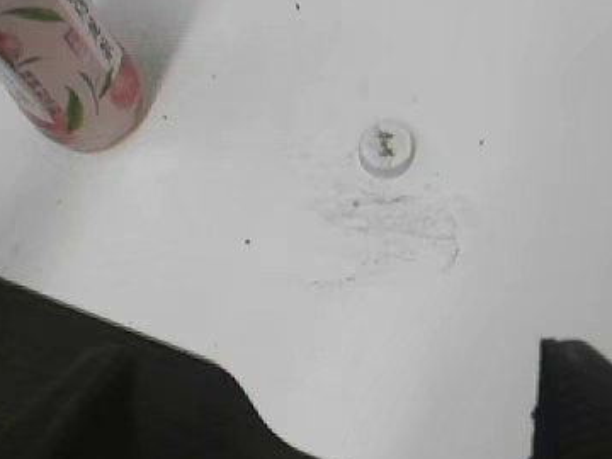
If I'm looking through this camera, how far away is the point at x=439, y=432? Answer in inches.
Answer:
16.1 inches or so.
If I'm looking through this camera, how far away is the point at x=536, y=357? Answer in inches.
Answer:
16.3 inches or so.
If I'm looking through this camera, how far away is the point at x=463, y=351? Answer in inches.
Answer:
16.6 inches or so.
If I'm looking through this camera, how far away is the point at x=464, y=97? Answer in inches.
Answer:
18.5 inches or so.
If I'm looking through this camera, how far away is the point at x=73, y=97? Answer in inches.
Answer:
17.1 inches or so.
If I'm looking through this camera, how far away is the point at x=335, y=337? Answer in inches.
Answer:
17.0 inches or so.
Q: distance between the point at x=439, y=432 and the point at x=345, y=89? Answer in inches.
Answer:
~7.9 inches
